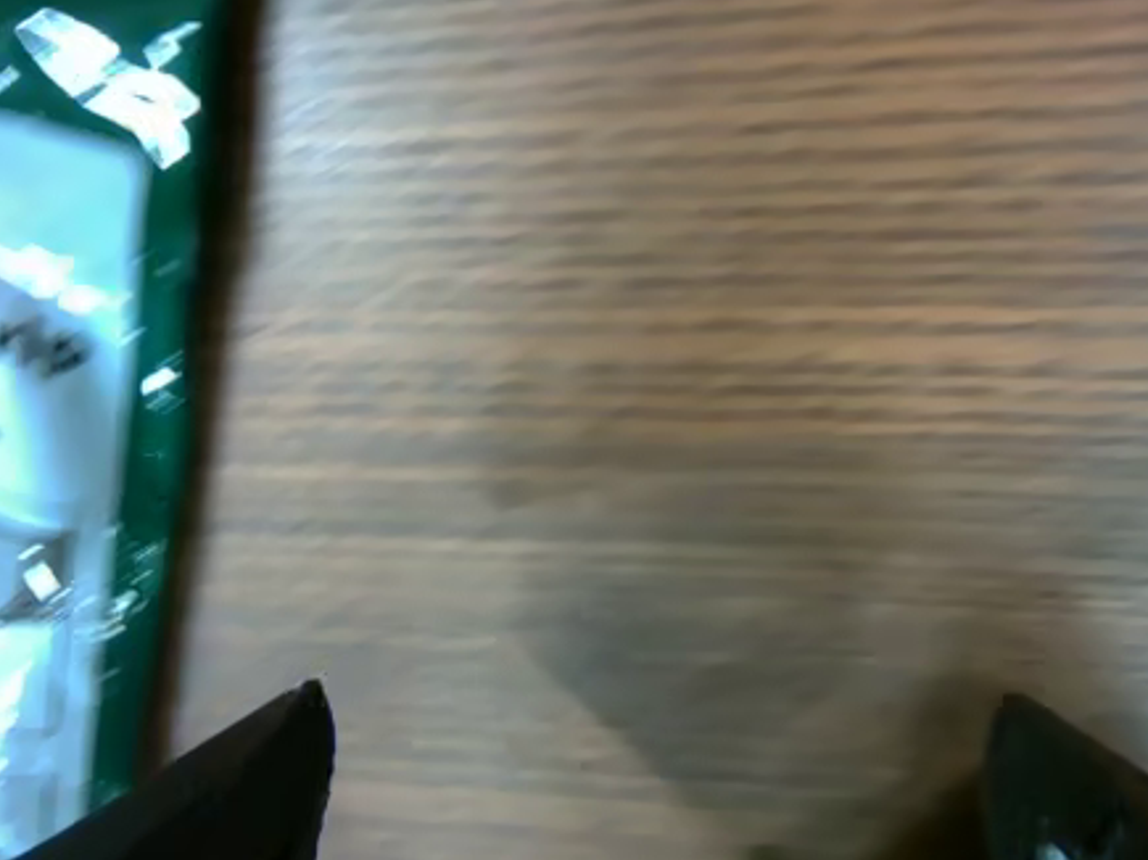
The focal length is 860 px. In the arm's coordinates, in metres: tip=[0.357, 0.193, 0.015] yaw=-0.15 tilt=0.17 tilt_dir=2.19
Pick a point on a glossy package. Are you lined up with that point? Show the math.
Glossy package: pixel (17, 104)
Spot straight below the gripper: (679, 614)
Offset right in the image ≈ -0.082 m
Offset up in the image ≈ 0.068 m
Image right, in the arm's axes = (cos(yaw), sin(yaw)) = (cos(-0.15), sin(-0.15)) = (0.989, -0.149)
Image up, in the arm's axes = (-sin(yaw), cos(yaw)) = (0.149, 0.989)
Move = offset right × image right + offset up × image up = -0.082 × (0.989, -0.149) + 0.068 × (0.149, 0.989) = (-0.071, 0.079) m
Target = tip + move = (0.357, 0.193) + (-0.071, 0.079) = (0.286, 0.272) m
Length of the move = √((-0.071)² + 0.079²) = 0.106 m
Lined up (within 0.02 m)? 0.106 ≥ 0.02, so no
